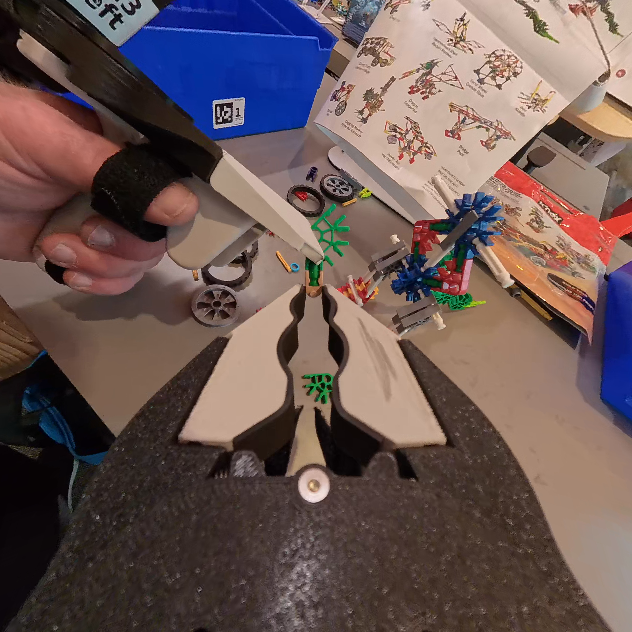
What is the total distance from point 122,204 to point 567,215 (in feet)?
2.18

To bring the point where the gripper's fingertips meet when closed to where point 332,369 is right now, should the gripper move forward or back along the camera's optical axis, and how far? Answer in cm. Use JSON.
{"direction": "forward", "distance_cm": 7.3}

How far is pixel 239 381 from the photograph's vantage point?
0.08 m

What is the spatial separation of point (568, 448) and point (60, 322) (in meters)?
0.44

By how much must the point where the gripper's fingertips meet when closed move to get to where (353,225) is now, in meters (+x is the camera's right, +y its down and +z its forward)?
(0.045, -0.095, 0.169)

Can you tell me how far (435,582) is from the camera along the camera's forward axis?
0.132 ft

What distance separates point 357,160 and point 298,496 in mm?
297

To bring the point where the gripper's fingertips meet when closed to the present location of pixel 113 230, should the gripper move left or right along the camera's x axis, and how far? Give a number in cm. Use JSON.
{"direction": "left", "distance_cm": 10.2}

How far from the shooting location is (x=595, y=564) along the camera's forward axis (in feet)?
0.67

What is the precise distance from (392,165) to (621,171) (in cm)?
584.1

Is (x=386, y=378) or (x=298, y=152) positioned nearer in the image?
(x=386, y=378)

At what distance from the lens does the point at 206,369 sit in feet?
0.27

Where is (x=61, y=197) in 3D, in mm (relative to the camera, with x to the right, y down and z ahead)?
(-120, -55, 124)

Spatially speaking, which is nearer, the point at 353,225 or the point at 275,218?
the point at 275,218

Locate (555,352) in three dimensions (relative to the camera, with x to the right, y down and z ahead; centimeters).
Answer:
(27.7, 4.2, 30.8)

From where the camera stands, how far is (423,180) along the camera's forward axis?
0.23 m

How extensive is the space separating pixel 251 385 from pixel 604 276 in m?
0.60

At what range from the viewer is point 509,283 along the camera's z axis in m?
0.14

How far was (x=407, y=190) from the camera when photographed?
0.757 ft

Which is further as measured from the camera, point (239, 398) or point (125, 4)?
point (125, 4)

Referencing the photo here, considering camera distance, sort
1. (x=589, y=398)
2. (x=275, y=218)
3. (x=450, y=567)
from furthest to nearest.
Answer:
(x=589, y=398)
(x=275, y=218)
(x=450, y=567)

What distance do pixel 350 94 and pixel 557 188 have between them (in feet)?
5.59

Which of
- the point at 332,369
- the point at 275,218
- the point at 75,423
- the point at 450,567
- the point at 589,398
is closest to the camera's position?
the point at 450,567

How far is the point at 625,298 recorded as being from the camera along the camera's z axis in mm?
356

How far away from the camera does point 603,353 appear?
32.8 cm

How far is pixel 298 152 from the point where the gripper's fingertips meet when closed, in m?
0.30

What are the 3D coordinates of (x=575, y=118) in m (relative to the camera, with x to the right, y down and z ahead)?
(0.233, -0.177, 0.238)
